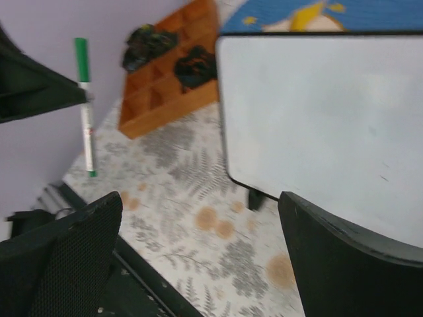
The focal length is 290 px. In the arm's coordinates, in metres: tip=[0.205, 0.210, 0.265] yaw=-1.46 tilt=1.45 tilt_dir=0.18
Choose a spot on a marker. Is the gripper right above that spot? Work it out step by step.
Marker: pixel (85, 125)
Where the gripper would land: (316, 276)
Offset right in the picture ≈ -0.150 m
Offset up in the picture ≈ 0.122 m
Picture right, in the arm's axes = (cos(yaw), sin(yaw)) = (cos(-1.46), sin(-1.46)) = (0.111, -0.994)
Picture up, in the arm's axes = (-sin(yaw), cos(yaw)) = (0.994, 0.111)
Move = offset right * picture right + offset up * picture up = -0.150 * (0.111, -0.994) + 0.122 * (0.994, 0.111) = (0.105, 0.163) m
New position = tip + move = (0.205, 0.210) + (0.105, 0.163) = (0.310, 0.373) m
Length of the move = sqrt(0.105^2 + 0.163^2) = 0.194 m
Lined up (within 0.02 m)? 0.194 >= 0.02, so no
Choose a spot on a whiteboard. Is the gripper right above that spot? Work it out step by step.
Whiteboard: pixel (356, 119)
Where the gripper would land: (316, 276)
Offset right in the picture ≈ 0.087 m
Offset up in the picture ≈ 0.108 m
Picture right, in the arm's axes = (cos(yaw), sin(yaw)) = (cos(-1.46), sin(-1.46)) = (0.111, -0.994)
Picture up, in the arm's axes = (-sin(yaw), cos(yaw)) = (0.994, 0.111)
Move = offset right * picture right + offset up * picture up = 0.087 * (0.111, -0.994) + 0.108 * (0.994, 0.111) = (0.117, -0.074) m
New position = tip + move = (0.205, 0.210) + (0.117, -0.074) = (0.322, 0.136) m
Length of the move = sqrt(0.117^2 + (-0.074)^2) = 0.138 m
Lined up (within 0.02 m)? 0.138 >= 0.02, so no
